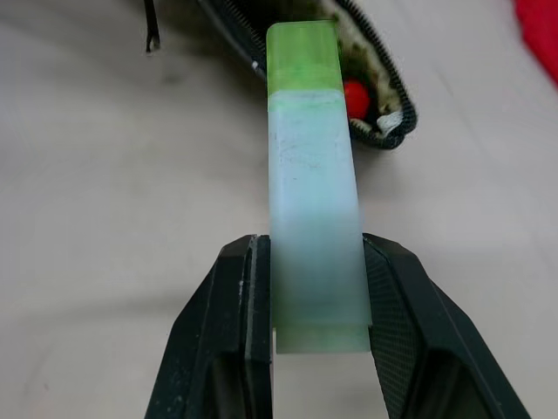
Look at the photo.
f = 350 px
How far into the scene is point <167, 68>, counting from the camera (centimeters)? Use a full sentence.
Point <167, 68> is at a depth of 21.6 cm.
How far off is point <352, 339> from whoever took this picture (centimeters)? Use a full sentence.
Looking through the camera, point <352, 339> is about 7.8 cm away.
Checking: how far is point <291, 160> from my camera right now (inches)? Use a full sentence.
The camera sees point <291, 160> at a depth of 3.8 in.
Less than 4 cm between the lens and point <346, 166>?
no
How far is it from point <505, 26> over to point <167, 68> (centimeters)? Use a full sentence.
The distance of point <505, 26> from point <167, 68> is about 37.1 cm.
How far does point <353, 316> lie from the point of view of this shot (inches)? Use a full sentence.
From where the picture was taken, point <353, 316> is about 3.1 in away.
